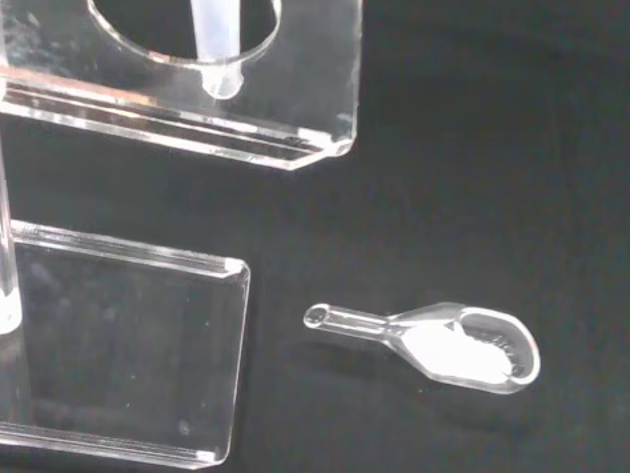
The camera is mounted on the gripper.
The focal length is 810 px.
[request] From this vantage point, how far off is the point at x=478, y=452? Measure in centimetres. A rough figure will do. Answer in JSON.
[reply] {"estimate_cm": 34}
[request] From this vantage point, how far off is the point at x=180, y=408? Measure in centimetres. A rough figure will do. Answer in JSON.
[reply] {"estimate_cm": 32}
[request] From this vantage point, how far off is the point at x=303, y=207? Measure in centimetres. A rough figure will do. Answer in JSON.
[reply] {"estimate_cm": 39}
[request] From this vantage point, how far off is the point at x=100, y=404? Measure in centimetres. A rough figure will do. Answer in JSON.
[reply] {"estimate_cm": 31}
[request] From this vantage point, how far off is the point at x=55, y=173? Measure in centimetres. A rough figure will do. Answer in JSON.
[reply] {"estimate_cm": 37}
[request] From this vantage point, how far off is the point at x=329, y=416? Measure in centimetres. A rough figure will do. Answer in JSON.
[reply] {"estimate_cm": 34}
